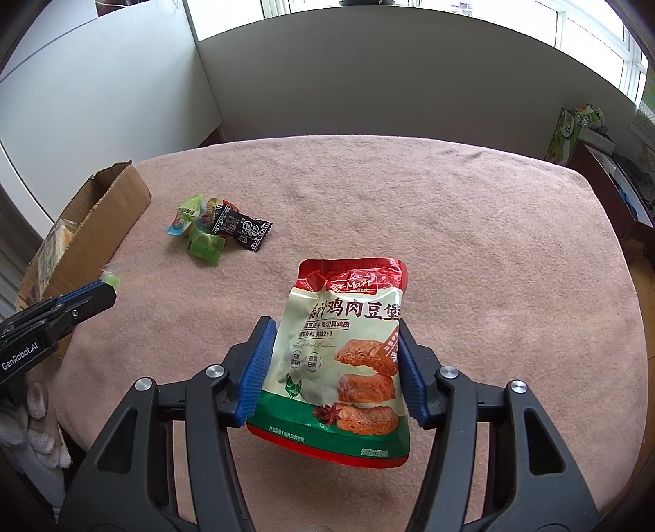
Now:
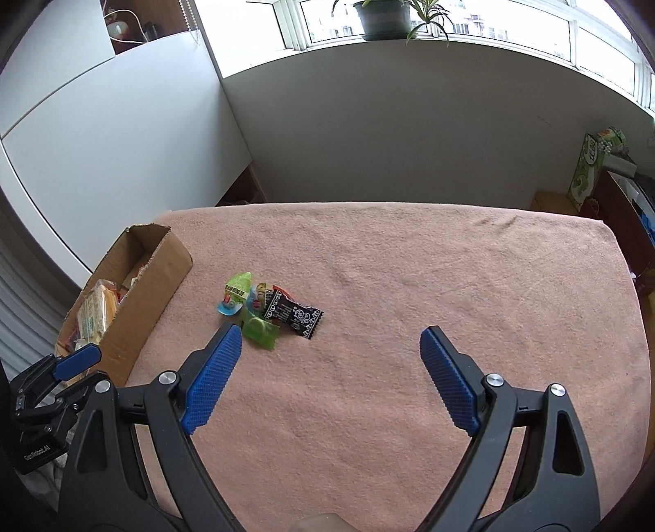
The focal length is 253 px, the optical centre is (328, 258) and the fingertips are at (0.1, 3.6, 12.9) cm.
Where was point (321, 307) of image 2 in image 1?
[271, 220]
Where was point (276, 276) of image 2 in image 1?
[229, 199]
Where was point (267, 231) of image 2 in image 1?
[225, 163]
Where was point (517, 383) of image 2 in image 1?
[496, 303]
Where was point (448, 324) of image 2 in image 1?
[410, 236]
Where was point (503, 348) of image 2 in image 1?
[475, 263]
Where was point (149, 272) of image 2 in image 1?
[105, 204]
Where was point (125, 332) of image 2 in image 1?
[77, 265]
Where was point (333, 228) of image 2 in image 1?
[290, 156]
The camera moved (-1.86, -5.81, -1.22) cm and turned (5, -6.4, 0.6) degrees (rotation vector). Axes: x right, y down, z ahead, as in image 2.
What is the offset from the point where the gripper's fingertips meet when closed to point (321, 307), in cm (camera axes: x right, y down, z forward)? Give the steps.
Match in image 1: (271, 220)
Lens distortion: small
Without the rotation = (271, 220) rotated by (-5, 6.4, -0.6) degrees = (300, 243)
Parallax in y = 243 − 307 = -64 px
Pixels from centre = 243 − 258 = -15 px
Depth = (focal length × move down − pixels from centre × move ahead) ÷ parallax = (253 × (-5.81) − (-15) × (-1.22)) ÷ (-64) = (-1469.93 − 18.3) ÷ (-64) = -1488.23 ÷ (-64) = 23.3 cm
Right of the camera = (x − centre x) × depth ÷ focal length = (321 − 328) × 23.3 ÷ 253 = -0.6 cm
Down from the camera = (y − centre y) × depth ÷ focal length = (307 − 258) × 23.3 ÷ 253 = 4.5 cm
From the fingertips = (right, down, depth) − fingertips = (-0.6, 4.5, 23.3) − (0.1, 3.6, 12.9) = (-0.7, 0.9, 10.4) cm
Between the fingers? no
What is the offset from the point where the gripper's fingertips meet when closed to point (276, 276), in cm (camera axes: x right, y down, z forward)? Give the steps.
Match in image 1: (229, 199)
Lens distortion: too large to triangulate
Depth ≈ 26.5 cm
Right of the camera ≈ -5.6 cm
Down from the camera ≈ 1.9 cm
From the fingertips = (right, down, depth) − fingertips = (-5.6, 1.9, 26.5) − (0.1, 3.6, 12.9) = (-5.7, -1.7, 13.6) cm
Between the fingers? no
